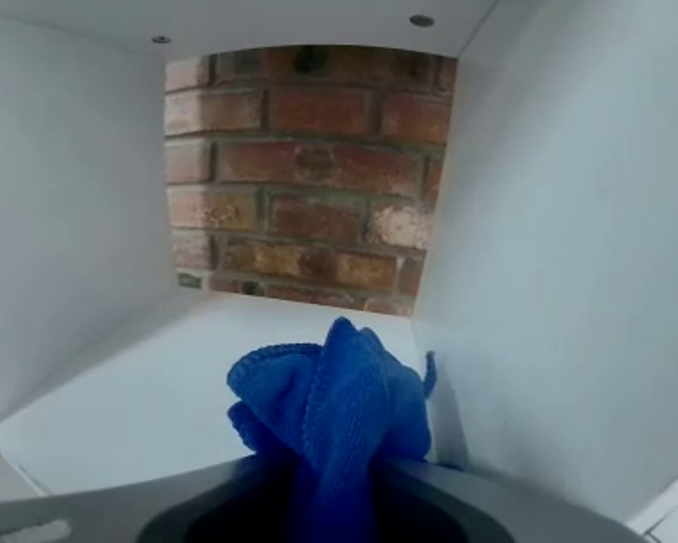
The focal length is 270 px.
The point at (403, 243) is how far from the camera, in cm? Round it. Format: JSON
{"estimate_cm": 32}

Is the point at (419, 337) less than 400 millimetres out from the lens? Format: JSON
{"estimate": true}

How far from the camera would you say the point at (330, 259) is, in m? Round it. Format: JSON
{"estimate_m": 0.34}

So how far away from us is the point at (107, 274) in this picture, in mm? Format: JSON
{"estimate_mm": 185}

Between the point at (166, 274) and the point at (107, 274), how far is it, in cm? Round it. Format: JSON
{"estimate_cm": 8}

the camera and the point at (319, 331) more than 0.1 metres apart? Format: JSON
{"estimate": true}

